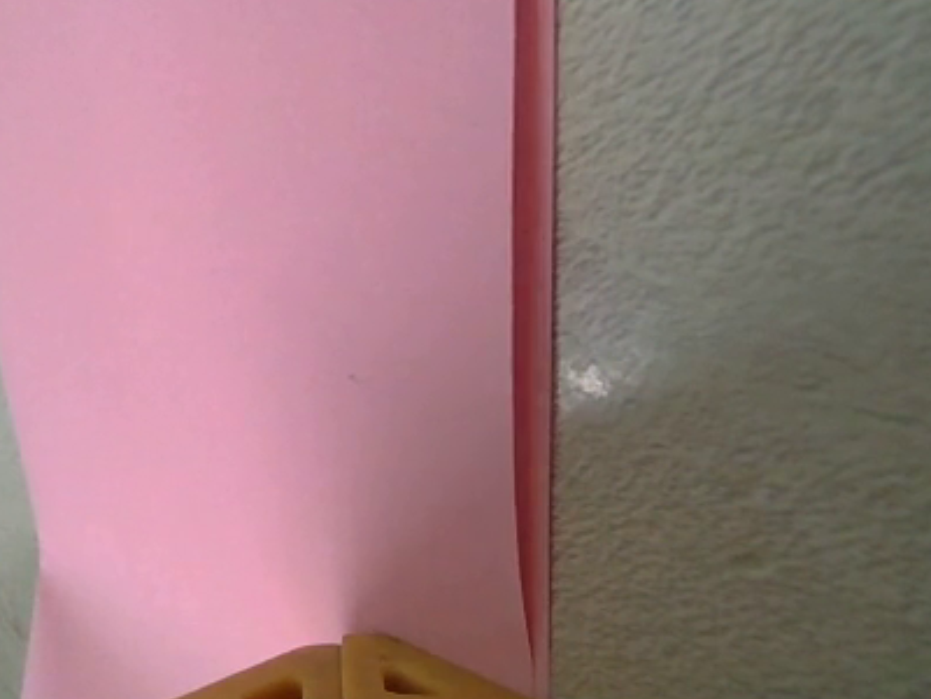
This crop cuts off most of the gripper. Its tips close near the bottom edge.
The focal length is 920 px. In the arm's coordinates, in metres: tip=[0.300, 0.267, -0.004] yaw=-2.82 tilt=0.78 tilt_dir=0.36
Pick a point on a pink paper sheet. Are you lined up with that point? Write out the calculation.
Pink paper sheet: pixel (219, 19)
Where the gripper would land if lowered vertically: (357, 681)
Gap right in the picture: about -0.014 m
Gap up in the picture: about 0.064 m
Picture right, in the arm's axes = (cos(yaw), sin(yaw)) = (cos(-2.82), sin(-2.82)) = (-0.949, -0.316)
Picture up, in the arm's axes = (-sin(yaw), cos(yaw)) = (0.316, -0.949)
Move = gap right * picture right + gap up * picture up = -0.014 * (-0.949, -0.316) + 0.064 * (0.316, -0.949) = (0.034, -0.056) m
Target = tip + move = (0.300, 0.267) + (0.034, -0.056) = (0.334, 0.211) m
Length of the move = sqrt(0.034^2 + (-0.056)^2) = 0.066 m
Lined up (within 0.02 m)? 0.066 >= 0.02, so no
